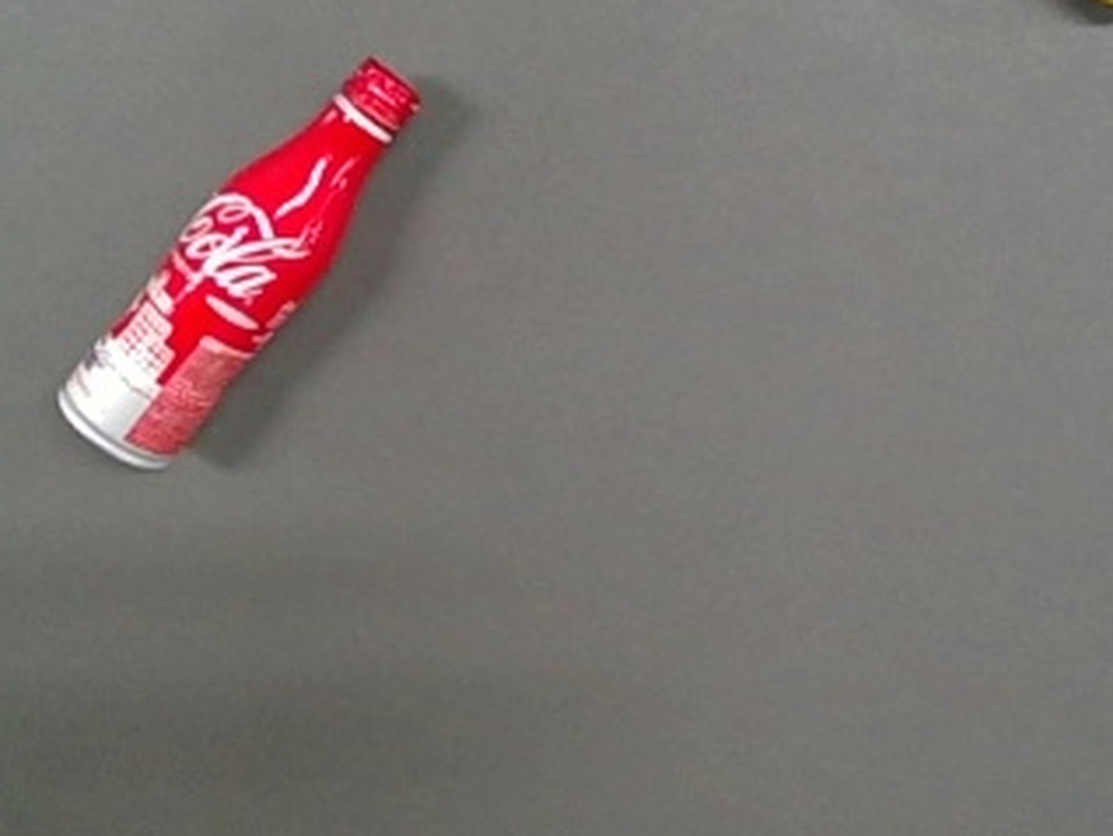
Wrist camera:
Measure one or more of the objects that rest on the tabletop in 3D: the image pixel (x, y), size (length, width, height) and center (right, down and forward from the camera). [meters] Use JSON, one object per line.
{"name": "red coca-cola bottle", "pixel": [274, 229], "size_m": [0.184, 0.051, 0.054], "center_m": [-0.120, -0.062, 0.547]}

